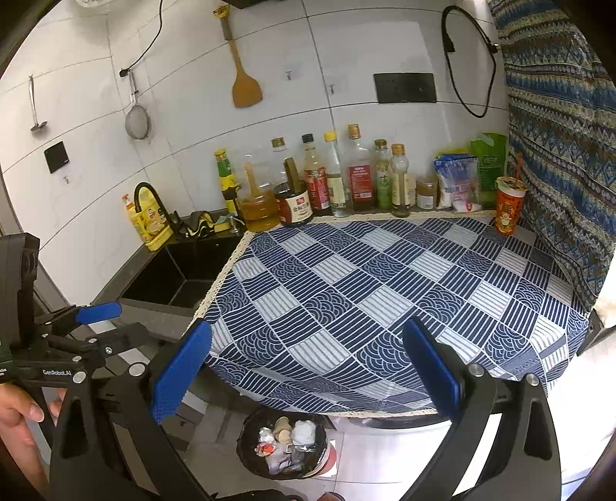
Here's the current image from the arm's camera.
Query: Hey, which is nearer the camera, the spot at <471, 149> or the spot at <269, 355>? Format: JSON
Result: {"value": "spot at <269, 355>"}
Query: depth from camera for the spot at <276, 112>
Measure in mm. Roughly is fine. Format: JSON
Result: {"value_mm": 603}
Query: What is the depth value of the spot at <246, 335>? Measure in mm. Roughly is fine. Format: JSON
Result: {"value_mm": 416}
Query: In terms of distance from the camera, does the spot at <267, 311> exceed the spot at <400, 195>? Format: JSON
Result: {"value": false}
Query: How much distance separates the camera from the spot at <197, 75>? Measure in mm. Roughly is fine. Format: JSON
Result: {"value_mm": 541}
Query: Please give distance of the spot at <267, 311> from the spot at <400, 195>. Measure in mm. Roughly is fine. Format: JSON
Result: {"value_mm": 445}
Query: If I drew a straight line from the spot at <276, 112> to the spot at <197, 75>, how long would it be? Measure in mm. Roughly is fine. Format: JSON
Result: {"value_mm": 314}
